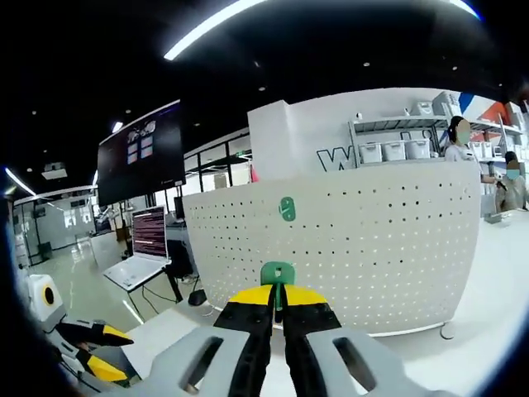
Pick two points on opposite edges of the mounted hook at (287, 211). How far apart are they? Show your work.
Real size ≈ 4.4 cm
Opposite edges: (287, 197), (287, 221)
Size in pixels = 221 - 197 = 24 px
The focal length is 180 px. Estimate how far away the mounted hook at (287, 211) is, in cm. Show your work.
Distance = focal length · real size / size in pixels = 180 · 4.4 / 24 = 33.0 cm
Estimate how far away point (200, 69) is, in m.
1.679
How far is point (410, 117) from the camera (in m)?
1.524
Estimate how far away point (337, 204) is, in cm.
27.8
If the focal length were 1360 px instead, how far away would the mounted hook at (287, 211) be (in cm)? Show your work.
Distance = focal length · real size / size in pixels = 1360 · 4.4 / 24 = 249.3 cm
